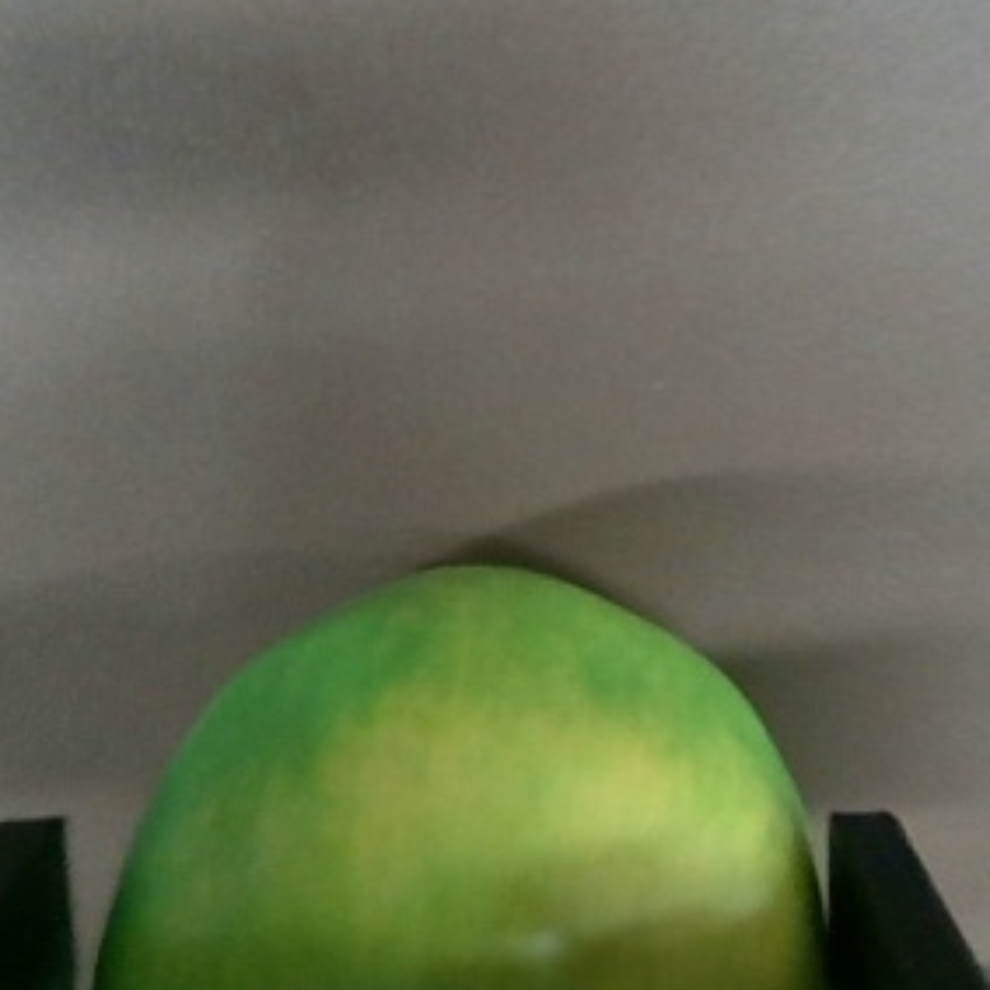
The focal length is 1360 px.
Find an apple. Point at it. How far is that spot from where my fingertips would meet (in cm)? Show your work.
Where the fingertips would meet: at (447, 848), depth ≈ 16.4 cm
Apple: at (470, 911), depth ≈ 12.1 cm
Forward = object depth - fingertip depth = 12.1 - 16.4 = -4.3 cm
Right of the fingertips ≈ 0.5 cm
Down from the fingertips ≈ -1.0 cm
Distance = sqrt(forward^2 + right^2 + down^2) = sqrt((-4.3)^2 + 0.5^2 + (-1.0)^2) = 4.4 cm
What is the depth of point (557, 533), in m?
0.177
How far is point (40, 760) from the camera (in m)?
0.191
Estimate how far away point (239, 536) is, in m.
0.179
